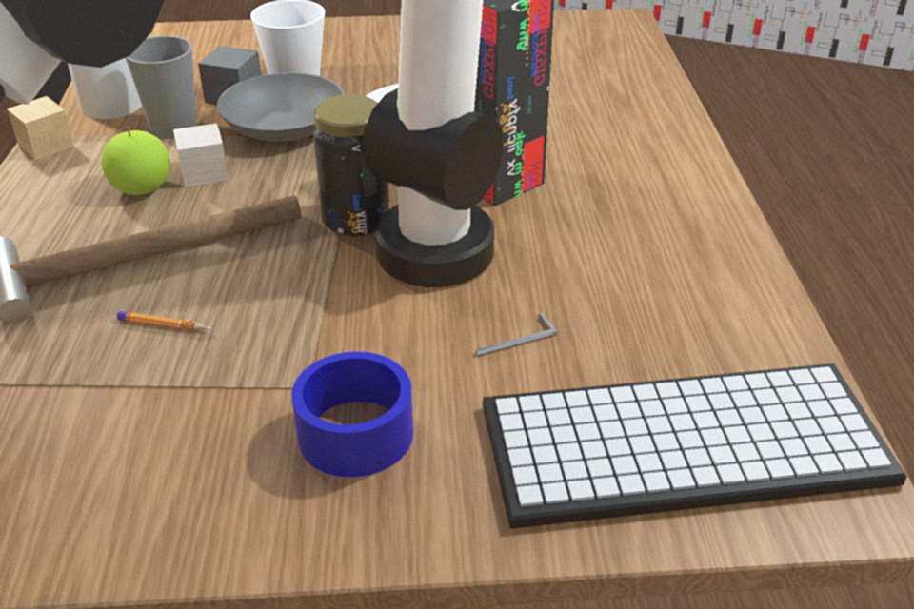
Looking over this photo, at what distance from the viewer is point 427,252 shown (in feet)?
3.147

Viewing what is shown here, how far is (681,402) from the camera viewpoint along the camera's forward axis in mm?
822

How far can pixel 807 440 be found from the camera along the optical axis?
789 mm

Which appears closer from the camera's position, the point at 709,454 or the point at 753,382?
the point at 709,454

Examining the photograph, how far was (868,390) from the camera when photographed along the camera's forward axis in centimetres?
211.3

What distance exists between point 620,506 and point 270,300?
0.393 m

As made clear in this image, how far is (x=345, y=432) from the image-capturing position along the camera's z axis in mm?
754

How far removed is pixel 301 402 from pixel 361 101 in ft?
1.147

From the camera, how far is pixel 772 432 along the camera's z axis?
800 mm

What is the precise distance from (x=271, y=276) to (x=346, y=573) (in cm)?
36.3

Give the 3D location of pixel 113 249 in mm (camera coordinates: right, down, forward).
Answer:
(-331, -53, 987)

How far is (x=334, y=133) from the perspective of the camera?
96.8 cm

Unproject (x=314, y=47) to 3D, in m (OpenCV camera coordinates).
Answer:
(-0.179, -0.324, 1.287)

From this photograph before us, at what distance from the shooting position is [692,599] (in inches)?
67.33

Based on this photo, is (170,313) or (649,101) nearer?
(170,313)

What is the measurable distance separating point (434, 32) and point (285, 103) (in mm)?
450

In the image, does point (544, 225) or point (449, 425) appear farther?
point (544, 225)
